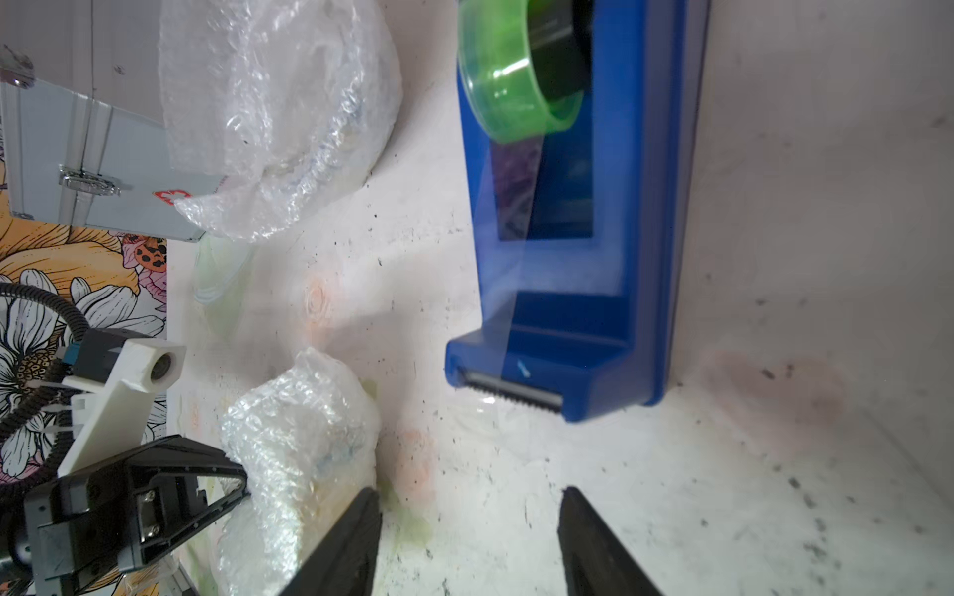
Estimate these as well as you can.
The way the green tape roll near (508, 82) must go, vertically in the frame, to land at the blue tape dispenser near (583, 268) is down.
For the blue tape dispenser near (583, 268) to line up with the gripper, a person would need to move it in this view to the left.
